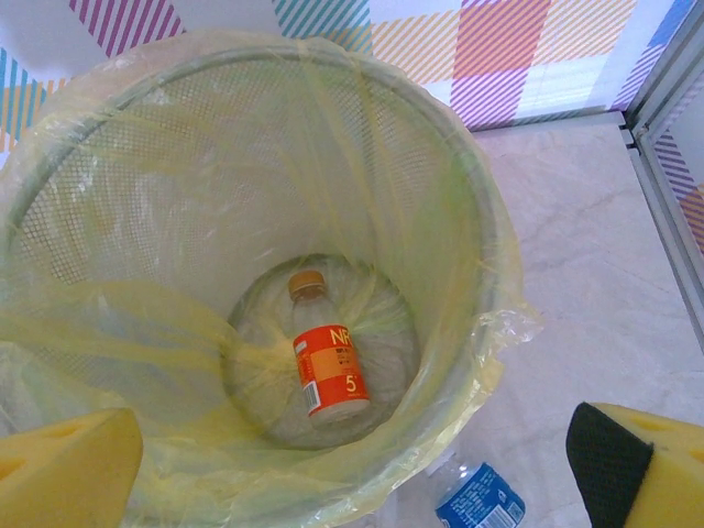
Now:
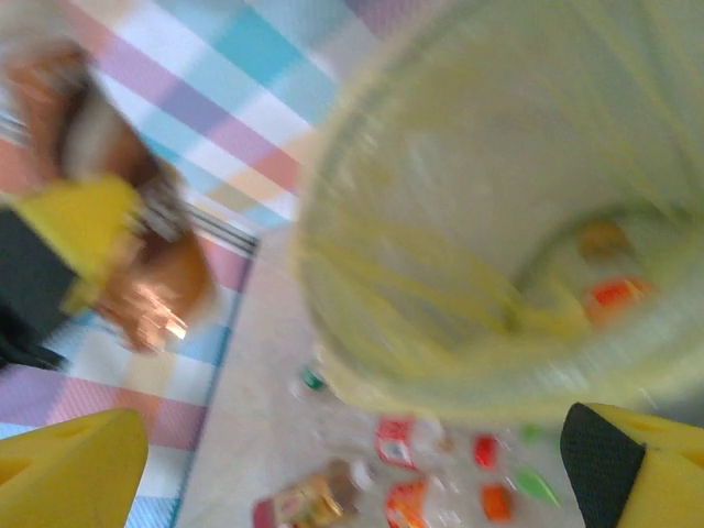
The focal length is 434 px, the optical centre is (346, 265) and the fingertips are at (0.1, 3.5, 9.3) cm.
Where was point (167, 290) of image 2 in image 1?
out of view
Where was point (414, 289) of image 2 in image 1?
[135, 353]
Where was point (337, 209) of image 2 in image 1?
[36, 271]
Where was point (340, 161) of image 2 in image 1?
[40, 199]
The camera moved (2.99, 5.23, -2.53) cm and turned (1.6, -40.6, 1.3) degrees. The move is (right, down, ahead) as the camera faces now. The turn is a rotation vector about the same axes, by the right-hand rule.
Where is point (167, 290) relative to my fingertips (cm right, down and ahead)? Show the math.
In image 1: out of view, so can't triangulate
Depth by eye: about 20.0 cm
Right of the camera = (x - centre x) * depth / focal length = (167 - 346) * 20.0 / 434 = -8.2 cm
Down from the camera = (y - centre y) * depth / focal length = (290 - 265) * 20.0 / 434 = 1.2 cm
Offset = (right, down, depth) - fingertips = (-8.2, 1.2, 20.0) - (0.1, 3.5, 9.3) = (-8.3, -2.3, 10.7) cm
Between the fingers? no
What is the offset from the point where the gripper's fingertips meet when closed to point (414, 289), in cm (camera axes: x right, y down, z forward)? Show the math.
In image 1: (135, 353)
Lens distortion: small
Corrected for the turn = (135, 353) rotated by (-1.6, 40.6, -1.3) degrees = (461, 361)
Disparity in y = 361 - 289 = 72 px
Pixels from centre = 361 - 265 = 96 px
Depth = (focal length * move down - pixels from centre * move ahead) / disparity = (434 * 5.23 - 96 * (-2.53)) / 72 = (2269.82 - (-242.88)) / 72 = 2512.7 / 72 = 34.9 cm
Right of the camera = (x - centre x) * depth / focal length = (414 - 346) * 34.9 / 434 = 5.5 cm
Down from the camera = (y - centre y) * depth / focal length = (289 - 265) * 34.9 / 434 = 1.9 cm
Offset = (right, down, depth) - fingertips = (5.5, 1.9, 34.9) - (0.1, 3.5, 9.3) = (5.4, -1.6, 25.6) cm
Between the fingers? no
